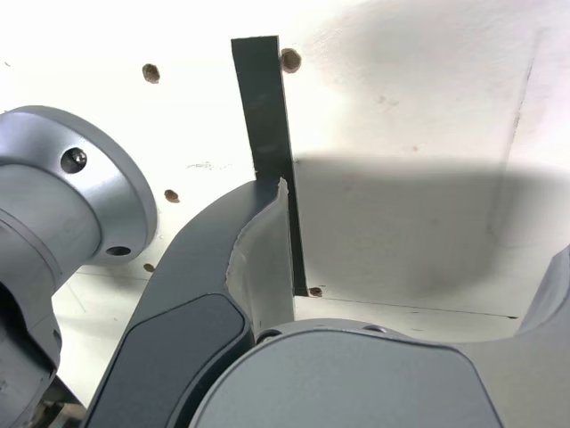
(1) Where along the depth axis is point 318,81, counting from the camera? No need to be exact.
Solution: It's 0.14 metres away.
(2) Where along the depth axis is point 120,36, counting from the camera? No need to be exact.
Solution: It's 0.15 metres away.
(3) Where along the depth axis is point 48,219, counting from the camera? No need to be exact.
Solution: It's 0.16 metres away.
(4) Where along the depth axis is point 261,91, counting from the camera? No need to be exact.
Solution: It's 0.15 metres away.
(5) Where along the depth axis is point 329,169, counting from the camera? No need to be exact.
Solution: It's 0.16 metres away.
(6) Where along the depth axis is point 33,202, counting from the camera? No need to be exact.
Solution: It's 0.16 metres away.
